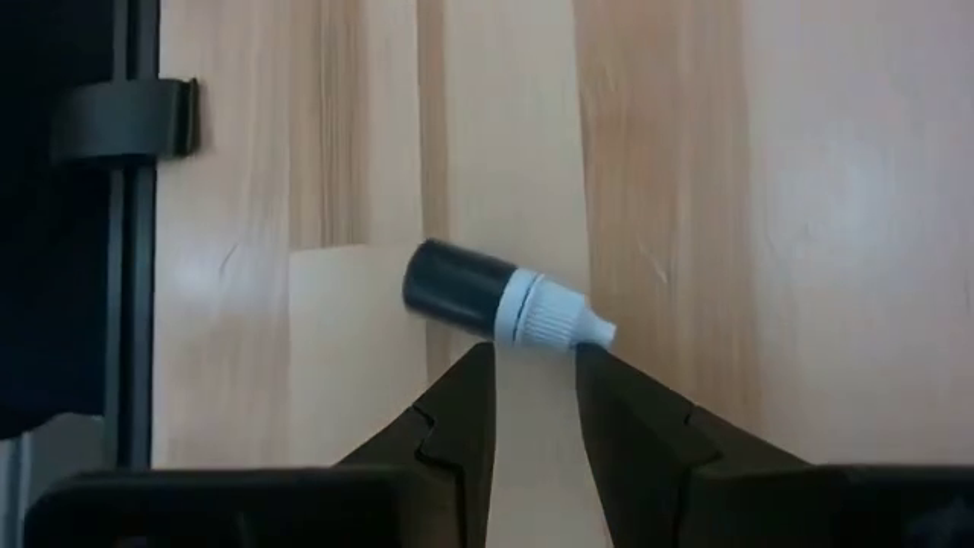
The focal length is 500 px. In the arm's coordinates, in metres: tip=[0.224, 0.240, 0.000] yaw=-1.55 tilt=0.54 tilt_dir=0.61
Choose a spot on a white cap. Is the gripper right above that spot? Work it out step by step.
White cap: pixel (545, 318)
Where the gripper would land: (537, 361)
Offset right in the image ≈ 0.002 m
Offset up in the image ≈ 0.009 m
Image right, in the arm's axes = (cos(yaw), sin(yaw)) = (cos(-1.55), sin(-1.55)) = (0.021, -1.000)
Image up, in the arm's axes = (-sin(yaw), cos(yaw)) = (1.000, 0.021)
Move = offset right · image right + offset up · image up = 0.002 · (0.021, -1.000) + 0.009 · (1.000, 0.021) = (0.009, -0.002) m
New position = tip + move = (0.224, 0.240) + (0.009, -0.002) = (0.233, 0.238) m
Length of the move = √(0.009² + (-0.002)²) = 0.009 m
Lined up (within 0.02 m)? 0.009 < 0.02, so yes
